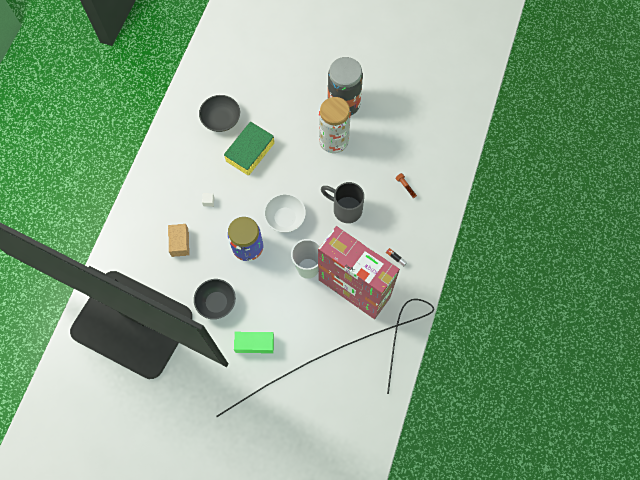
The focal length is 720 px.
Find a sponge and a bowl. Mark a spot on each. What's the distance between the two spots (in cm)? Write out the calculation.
Sponge: pixel (249, 148), depth: about 163.6 cm
Bowl: pixel (219, 113), depth: about 170.4 cm
Offset in the image plane: about 11.9 cm
Depth offset = 170.4 - 163.6 = 6.8 cm
Straight-line distance = sqrt(offset in the image plane^2 + depth offset^2) = sqrt(11.9^2 + 6.8^2) = 13.7 cm
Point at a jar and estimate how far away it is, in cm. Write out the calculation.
Location: (245, 238)
Edge pixels: (230, 244), (260, 233)
Apparent size = sqrt((260 - 230)^2 + (244 - 233)^2) = 32 px
Actual size: about 6.6 cm
Distance = focal length * actual size / apparent size = 720 * 6.6 / 32 = 148.5 cm
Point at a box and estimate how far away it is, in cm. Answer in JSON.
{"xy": [356, 272], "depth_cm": 135.7}
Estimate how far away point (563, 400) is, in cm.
225.8
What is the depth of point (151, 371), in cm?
148.9
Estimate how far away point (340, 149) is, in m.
1.653
